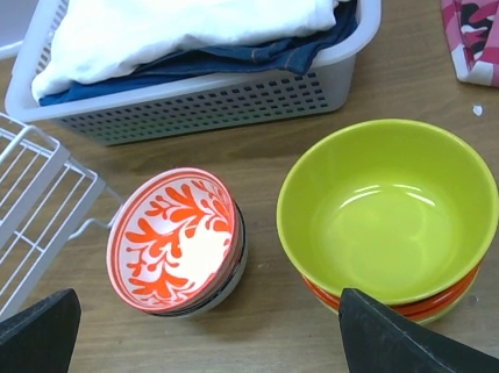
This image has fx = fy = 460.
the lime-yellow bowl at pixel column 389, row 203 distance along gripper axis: 12 centimetres
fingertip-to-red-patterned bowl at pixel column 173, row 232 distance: 24 centimetres
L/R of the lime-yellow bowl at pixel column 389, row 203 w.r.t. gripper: right
